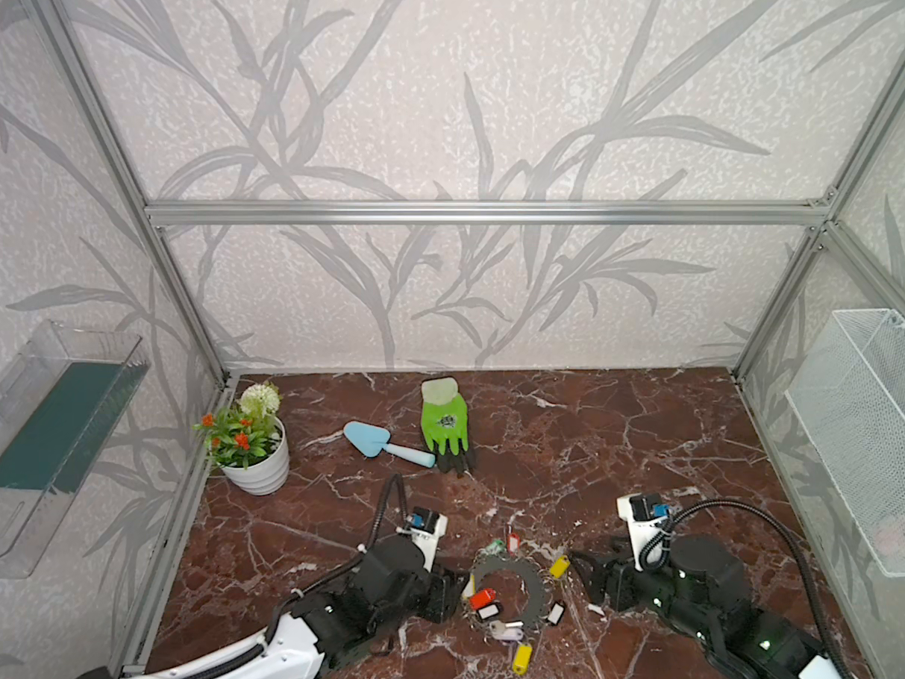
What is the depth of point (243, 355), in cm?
123.4
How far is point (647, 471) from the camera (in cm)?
107.0
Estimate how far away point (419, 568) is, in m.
0.637
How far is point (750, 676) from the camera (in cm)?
54.9
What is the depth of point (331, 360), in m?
1.251
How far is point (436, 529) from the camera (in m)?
0.749
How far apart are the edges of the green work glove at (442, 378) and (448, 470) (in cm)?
22.6
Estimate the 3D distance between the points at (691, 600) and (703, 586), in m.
0.031
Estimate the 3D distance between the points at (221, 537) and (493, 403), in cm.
59.1
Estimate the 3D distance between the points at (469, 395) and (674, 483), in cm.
44.8
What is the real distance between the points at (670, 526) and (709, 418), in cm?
58.5
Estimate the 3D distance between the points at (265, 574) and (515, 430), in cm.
54.2
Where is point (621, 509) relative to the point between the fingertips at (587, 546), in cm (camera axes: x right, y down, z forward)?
2.5, -6.5, -8.0
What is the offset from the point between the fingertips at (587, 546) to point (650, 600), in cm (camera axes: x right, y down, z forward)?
4.9, 3.8, -11.6
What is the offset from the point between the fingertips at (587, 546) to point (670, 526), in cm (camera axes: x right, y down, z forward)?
7.1, -5.1, -11.9
